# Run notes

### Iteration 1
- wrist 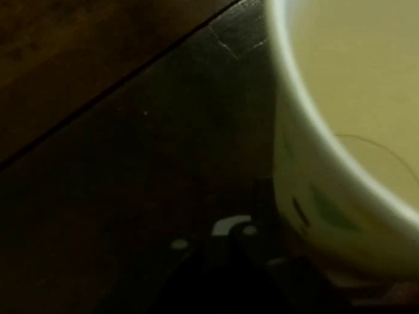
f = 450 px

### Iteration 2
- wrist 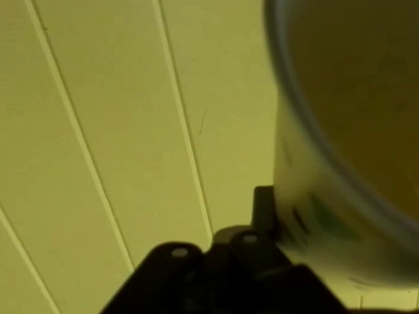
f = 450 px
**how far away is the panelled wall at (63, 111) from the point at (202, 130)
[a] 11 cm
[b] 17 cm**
a

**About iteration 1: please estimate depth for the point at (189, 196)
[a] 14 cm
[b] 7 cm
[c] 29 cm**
c

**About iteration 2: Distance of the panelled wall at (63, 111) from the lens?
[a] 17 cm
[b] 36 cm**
b

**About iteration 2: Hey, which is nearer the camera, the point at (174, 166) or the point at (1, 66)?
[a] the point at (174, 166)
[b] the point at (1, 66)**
b

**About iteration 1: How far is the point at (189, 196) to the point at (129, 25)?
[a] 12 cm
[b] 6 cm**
a

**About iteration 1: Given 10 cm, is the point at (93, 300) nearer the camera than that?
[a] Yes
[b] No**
b

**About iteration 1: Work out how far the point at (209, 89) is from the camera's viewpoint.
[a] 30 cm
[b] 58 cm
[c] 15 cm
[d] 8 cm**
a

